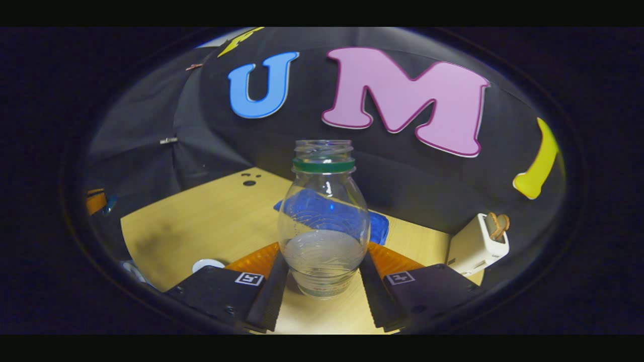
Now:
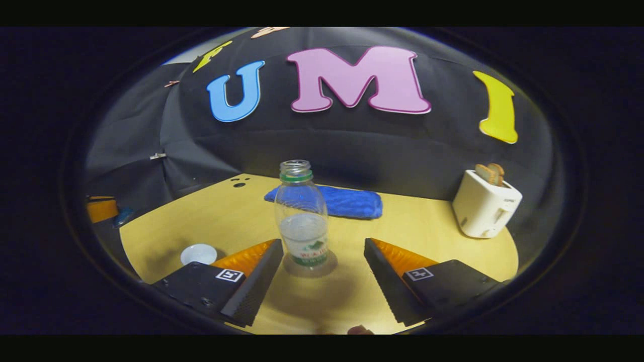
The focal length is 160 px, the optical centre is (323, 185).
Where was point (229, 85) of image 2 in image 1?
[252, 76]
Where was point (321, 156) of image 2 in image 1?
hidden
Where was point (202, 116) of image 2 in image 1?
[220, 106]
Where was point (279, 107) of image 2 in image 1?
[307, 113]
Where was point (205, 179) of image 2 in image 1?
[215, 167]
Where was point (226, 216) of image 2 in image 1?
[234, 226]
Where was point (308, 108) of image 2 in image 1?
[341, 122]
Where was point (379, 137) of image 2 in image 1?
[410, 170]
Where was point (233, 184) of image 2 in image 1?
[243, 180]
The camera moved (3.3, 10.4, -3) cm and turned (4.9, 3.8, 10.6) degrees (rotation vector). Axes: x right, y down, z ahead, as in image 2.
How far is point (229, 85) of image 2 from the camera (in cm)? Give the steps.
In image 1: (252, 76)
Lens distortion: too large to triangulate
Depth ≈ 42.2 cm
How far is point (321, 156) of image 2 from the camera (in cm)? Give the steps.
In image 1: hidden, so can't triangulate
Depth ≈ 52.2 cm
